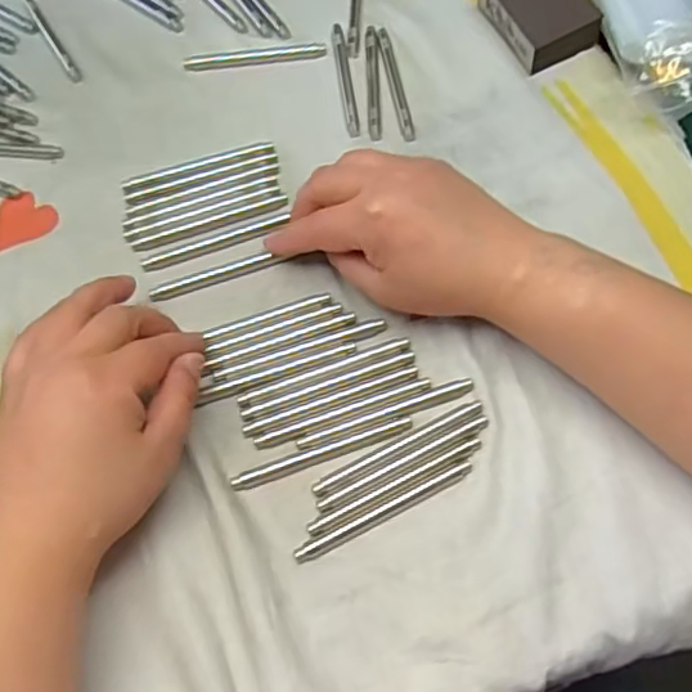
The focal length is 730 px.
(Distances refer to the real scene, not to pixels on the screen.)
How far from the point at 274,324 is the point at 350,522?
0.115 m

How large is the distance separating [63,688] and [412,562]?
0.155m

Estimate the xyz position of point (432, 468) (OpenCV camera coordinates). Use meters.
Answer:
(0.042, 0.060, 0.357)

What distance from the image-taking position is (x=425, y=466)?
358mm

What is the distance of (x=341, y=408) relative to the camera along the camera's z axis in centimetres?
37.6

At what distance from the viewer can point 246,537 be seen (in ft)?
1.125

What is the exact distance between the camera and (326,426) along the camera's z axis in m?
0.372

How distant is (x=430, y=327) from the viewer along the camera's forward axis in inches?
15.48

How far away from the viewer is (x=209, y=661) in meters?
0.322

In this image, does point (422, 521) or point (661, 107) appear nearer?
point (422, 521)

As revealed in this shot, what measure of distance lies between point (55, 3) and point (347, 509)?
422mm

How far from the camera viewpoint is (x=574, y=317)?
0.340m

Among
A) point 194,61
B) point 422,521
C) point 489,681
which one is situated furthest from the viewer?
point 194,61

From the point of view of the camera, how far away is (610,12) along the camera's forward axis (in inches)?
18.47

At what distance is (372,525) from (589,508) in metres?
0.104

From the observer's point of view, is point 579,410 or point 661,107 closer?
point 579,410

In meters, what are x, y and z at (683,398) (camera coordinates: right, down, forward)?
(0.151, 0.023, 0.329)

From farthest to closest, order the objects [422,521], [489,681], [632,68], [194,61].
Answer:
[194,61] > [632,68] > [422,521] > [489,681]

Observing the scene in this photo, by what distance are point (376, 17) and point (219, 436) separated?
0.314 metres

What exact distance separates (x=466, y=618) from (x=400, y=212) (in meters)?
0.188

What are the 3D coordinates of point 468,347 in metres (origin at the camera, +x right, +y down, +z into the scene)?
(0.065, 0.001, 0.388)

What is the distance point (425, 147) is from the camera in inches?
17.92
